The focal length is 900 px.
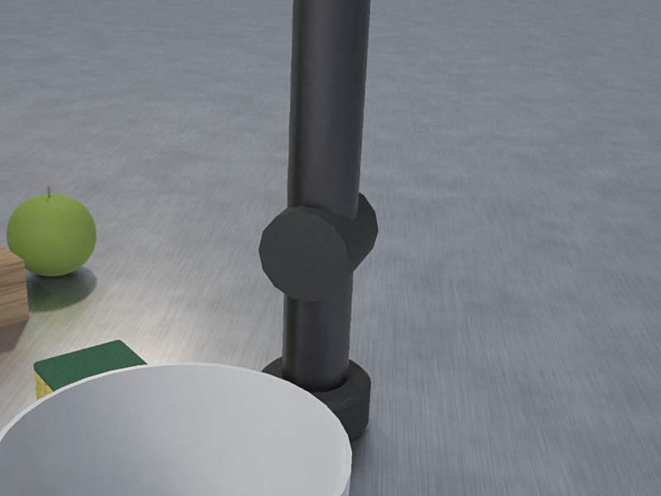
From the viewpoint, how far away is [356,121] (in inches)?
21.11

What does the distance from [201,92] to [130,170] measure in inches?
19.45

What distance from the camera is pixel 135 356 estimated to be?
63.4cm

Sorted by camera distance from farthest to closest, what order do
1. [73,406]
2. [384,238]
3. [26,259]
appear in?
[384,238], [26,259], [73,406]

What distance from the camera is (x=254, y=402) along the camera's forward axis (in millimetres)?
500

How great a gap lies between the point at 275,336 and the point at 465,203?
0.421 m

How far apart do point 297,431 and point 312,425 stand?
0.016m

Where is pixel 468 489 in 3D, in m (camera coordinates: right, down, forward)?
(0.086, 0.151, 0.561)

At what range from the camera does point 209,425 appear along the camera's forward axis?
0.513 meters

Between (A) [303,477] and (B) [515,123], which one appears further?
(B) [515,123]

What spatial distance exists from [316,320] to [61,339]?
0.838ft

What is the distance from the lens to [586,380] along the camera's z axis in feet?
2.282

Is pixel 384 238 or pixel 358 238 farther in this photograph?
pixel 384 238

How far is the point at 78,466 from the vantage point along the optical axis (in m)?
0.490

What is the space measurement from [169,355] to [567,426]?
0.304 meters

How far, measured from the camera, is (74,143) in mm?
1262

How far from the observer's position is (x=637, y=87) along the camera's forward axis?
1835mm

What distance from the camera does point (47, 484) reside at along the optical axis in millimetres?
473

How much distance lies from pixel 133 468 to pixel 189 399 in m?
0.052

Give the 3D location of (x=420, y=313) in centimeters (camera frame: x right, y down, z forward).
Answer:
(8.0, 5.8, 79.5)

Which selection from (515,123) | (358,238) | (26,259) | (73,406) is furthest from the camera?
(515,123)

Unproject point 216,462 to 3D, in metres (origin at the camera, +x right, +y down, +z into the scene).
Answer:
(-0.066, 0.125, 0.521)
